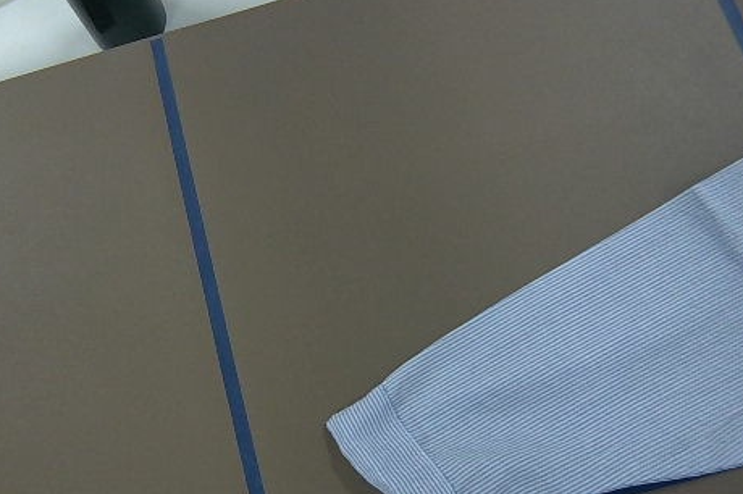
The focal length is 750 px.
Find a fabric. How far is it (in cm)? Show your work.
Location: (677, 352)
Endpoints: (580, 256), (703, 474)
Size in pixels = √((703 − 580)² + (474 − 256)²) = 250 px
Actual size ≈ 15.2 cm
Distance from the camera = focal length × actual size ÷ size in pixels = 750 × 15.2 ÷ 250 = 45.6 cm
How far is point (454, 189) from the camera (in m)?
0.51
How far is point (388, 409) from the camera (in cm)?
47.8
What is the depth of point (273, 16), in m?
0.56
